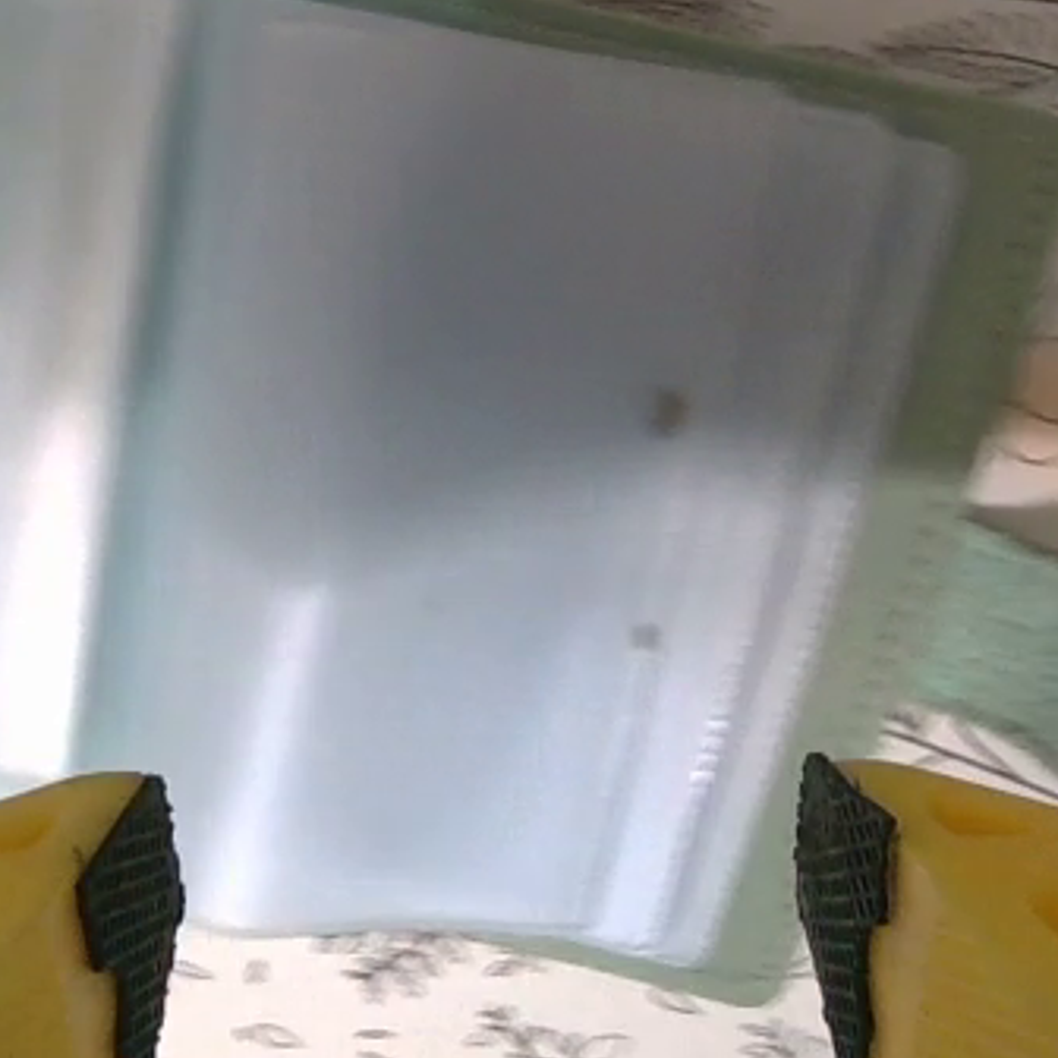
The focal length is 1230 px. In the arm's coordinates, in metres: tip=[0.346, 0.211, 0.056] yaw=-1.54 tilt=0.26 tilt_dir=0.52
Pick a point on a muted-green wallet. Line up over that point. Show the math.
Muted-green wallet: at (45, 332)
Spot straight below the gripper: (528, 604)
Gap right in the picture ≈ -0.051 m
Gap up in the picture ≈ 0.031 m
Picture right, in the arm's axes = (cos(yaw), sin(yaw)) = (cos(-1.54), sin(-1.54)) = (0.031, -1.000)
Picture up, in the arm's axes = (-sin(yaw), cos(yaw)) = (1.000, 0.031)
Move = gap right × picture right + gap up × picture up = -0.051 × (0.031, -1.000) + 0.031 × (1.000, 0.031) = (0.029, 0.052) m
New position = tip + move = (0.346, 0.211) + (0.029, 0.052) = (0.375, 0.263) m
Length of the move = √(0.029² + 0.052²) = 0.060 m
Lined up to begin with (within 0.02 m)? 0.060 ≥ 0.02, so no
